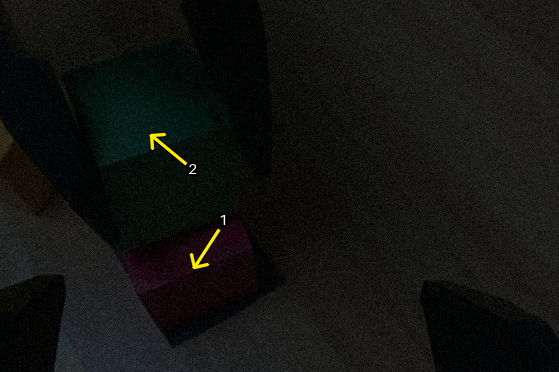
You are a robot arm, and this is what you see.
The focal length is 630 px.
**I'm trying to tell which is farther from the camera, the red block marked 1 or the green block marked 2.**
the red block

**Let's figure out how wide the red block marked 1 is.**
approx. 39 millimetres

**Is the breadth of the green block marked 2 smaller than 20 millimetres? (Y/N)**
N

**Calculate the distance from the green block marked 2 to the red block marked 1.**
approx. 47 millimetres

